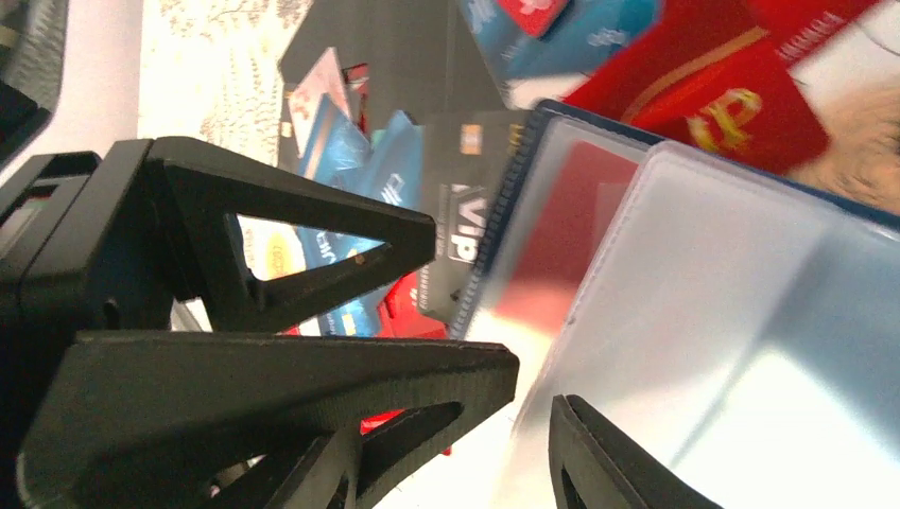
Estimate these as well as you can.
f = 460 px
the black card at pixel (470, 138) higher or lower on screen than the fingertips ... higher
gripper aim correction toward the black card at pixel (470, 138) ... right: 0 cm, up: 4 cm
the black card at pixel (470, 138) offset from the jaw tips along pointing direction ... 11 cm
